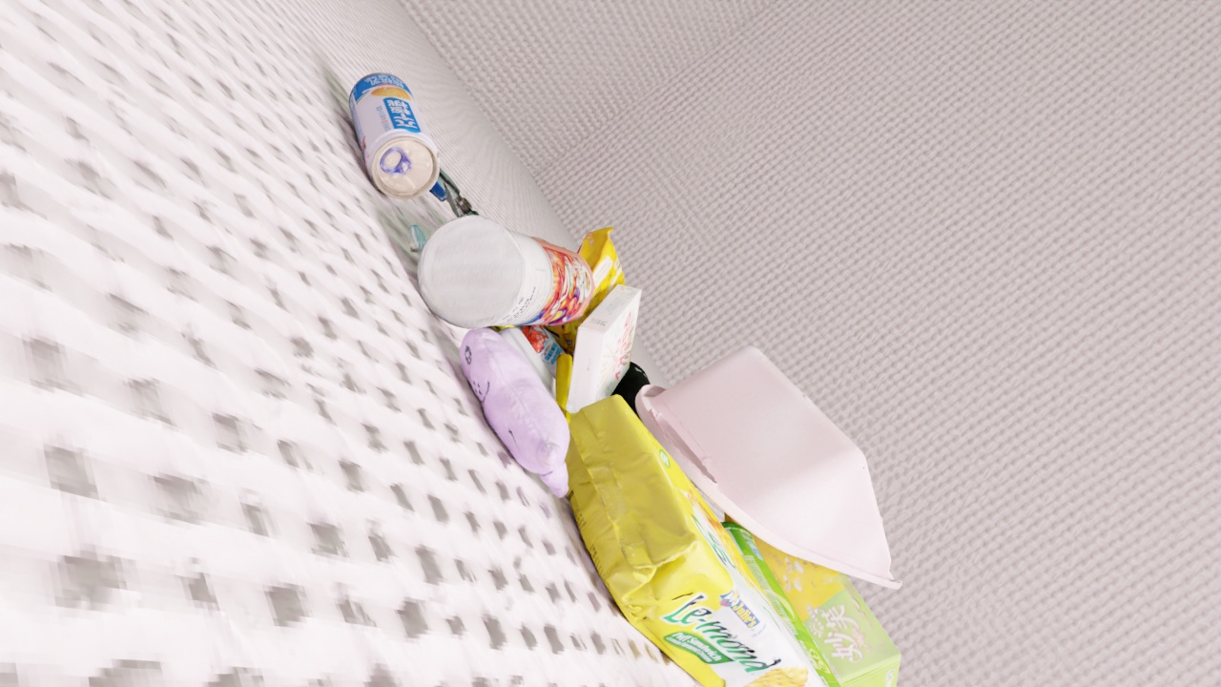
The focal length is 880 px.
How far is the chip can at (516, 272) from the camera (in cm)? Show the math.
Edges: (420, 252), (582, 314)
Physical span across the view ≈ 12.9 cm
Span in the image = √((582 − 420)² + (314 − 252)²) = 173 px
Distance from the camera = focal length × physical span / span in the image = 880 × 12.9 / 173 = 65.6 cm
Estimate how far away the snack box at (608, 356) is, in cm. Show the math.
Edges: (612, 289), (593, 403)
Physical span across the view ≈ 10.6 cm
Span in the image = √((612 − 593)² + (403 − 289)²) = 116 px
Distance from the camera = focal length × physical span / span in the image = 880 × 10.6 / 116 = 80.4 cm
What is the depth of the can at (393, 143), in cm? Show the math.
Edges: (374, 72), (414, 197)
Physical span across the view ≈ 10.2 cm
Span in the image = √((414 − 374)² + (197 − 72)²) = 131 px
Distance from the camera = focal length × physical span / span in the image = 880 × 10.2 / 131 = 68.5 cm
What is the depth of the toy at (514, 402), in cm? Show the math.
Edges: (464, 336), (568, 489)
Physical span across the view ≈ 10.8 cm
Span in the image = √((568 − 464)² + (489 − 336)²) = 185 px
Distance from the camera = focal length × physical span / span in the image = 880 × 10.8 / 185 = 51.4 cm
